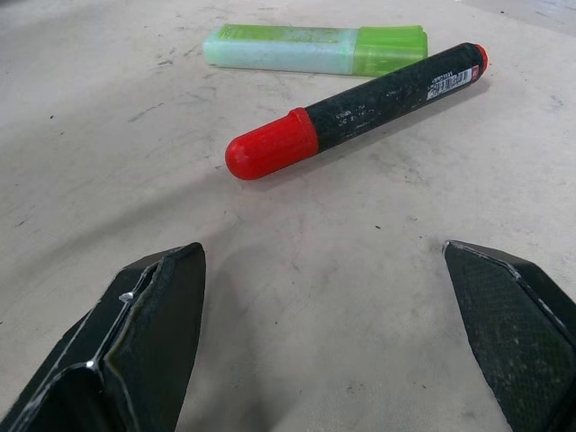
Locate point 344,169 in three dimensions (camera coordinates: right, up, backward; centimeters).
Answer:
(2.2, 1.8, -12.8)

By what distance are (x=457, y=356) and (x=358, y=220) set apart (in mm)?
47

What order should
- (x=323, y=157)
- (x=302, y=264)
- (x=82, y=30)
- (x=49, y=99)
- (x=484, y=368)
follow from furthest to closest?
(x=82, y=30), (x=49, y=99), (x=323, y=157), (x=302, y=264), (x=484, y=368)

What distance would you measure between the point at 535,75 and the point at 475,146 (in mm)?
62

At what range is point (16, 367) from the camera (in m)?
0.088

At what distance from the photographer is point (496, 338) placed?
0.075 metres

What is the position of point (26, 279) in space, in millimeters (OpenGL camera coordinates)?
(-77, -18, -104)

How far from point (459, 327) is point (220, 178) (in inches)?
3.48

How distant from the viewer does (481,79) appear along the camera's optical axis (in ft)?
0.523

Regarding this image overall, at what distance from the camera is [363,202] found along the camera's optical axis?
0.118 m

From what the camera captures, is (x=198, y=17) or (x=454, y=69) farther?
(x=198, y=17)

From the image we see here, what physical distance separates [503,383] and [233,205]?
0.087 metres

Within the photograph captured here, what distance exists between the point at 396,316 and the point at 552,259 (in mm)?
51

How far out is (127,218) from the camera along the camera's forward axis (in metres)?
0.118

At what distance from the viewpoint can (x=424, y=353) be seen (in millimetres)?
87

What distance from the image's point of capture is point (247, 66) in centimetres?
17.5

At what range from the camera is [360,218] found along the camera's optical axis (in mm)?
114

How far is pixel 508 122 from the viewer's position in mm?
140

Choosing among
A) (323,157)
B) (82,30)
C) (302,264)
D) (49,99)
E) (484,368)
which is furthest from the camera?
(82,30)

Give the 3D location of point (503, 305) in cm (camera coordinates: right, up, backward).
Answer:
(4.5, -1.8, -7.2)

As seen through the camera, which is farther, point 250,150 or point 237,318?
point 250,150
